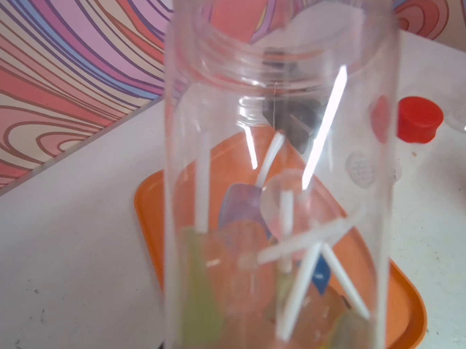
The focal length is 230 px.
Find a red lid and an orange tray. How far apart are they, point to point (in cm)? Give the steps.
Red lid: at (419, 113), depth ≈ 34.3 cm
Orange tray: at (406, 310), depth ≈ 23.4 cm
Offset across the image ≈ 23.8 cm
Depth offset = 34.3 - 23.4 = 10.9 cm
Straight-line distance = sqrt(offset across the image^2 + depth offset^2) = sqrt(23.8^2 + 10.9^2) = 26.2 cm
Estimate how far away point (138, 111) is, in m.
0.427
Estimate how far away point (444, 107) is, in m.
0.394
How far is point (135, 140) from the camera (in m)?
0.370
